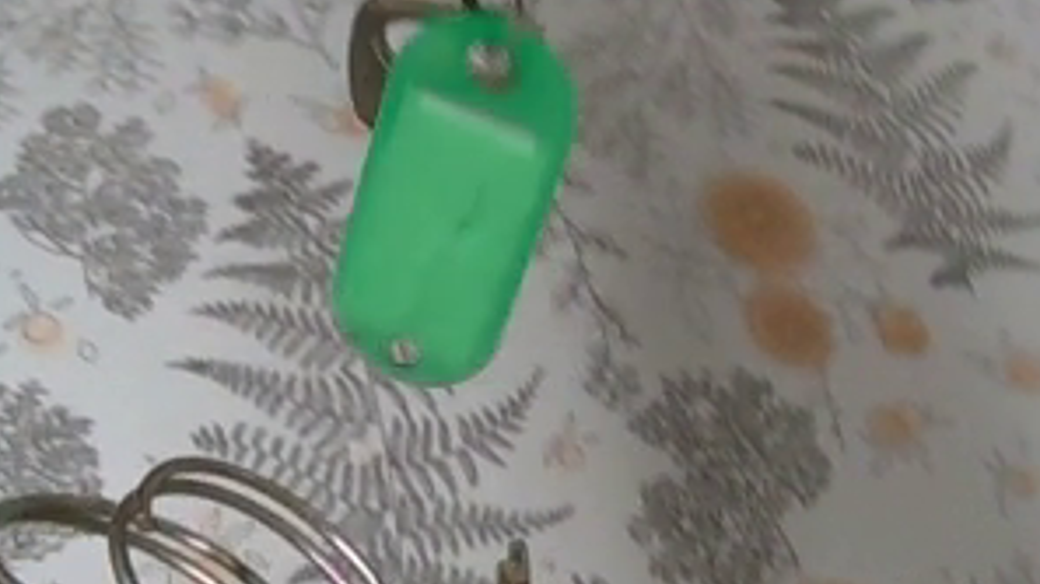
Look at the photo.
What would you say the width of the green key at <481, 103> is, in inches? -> 0.8 in
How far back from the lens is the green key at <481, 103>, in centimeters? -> 15.2 cm
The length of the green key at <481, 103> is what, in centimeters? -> 4.5 cm
